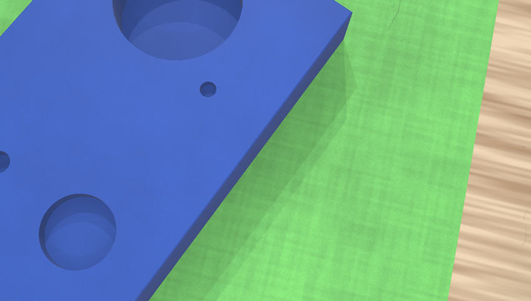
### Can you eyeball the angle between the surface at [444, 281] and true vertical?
90 deg

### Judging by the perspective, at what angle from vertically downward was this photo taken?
14 deg

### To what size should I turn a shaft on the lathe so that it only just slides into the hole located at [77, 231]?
1.1 in

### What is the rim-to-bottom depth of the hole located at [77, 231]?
0.3 in

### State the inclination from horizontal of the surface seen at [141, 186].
0 deg

